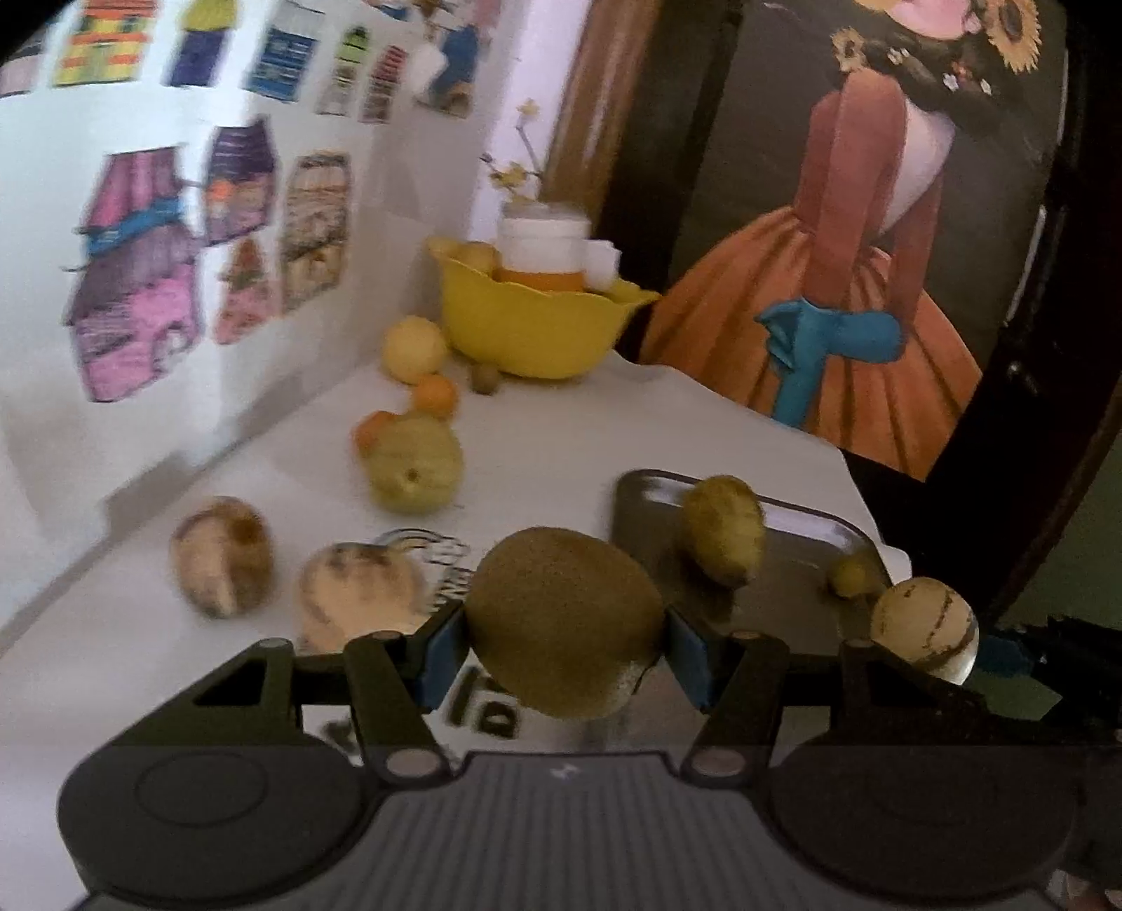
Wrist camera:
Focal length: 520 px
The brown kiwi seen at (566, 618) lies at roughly 13.2 cm from the camera.
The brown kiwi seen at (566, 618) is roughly 5.5 cm across.
